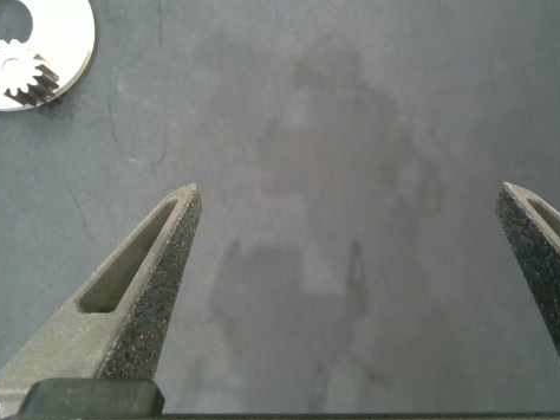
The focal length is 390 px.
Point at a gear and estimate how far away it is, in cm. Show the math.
Position in the image: (23, 81)
Edge pixels: (4, 95), (33, 54)
Size in pixels = sqrt((33 - 4)^2 + (95 - 54)^2) = 50 px
Physical size: about 3.9 cm
Depth = focal length * physical size / size in pixels = 390 * 3.9 / 50 = 30.4 cm
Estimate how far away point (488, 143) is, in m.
0.362
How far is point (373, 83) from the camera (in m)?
0.351
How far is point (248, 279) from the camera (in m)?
0.327
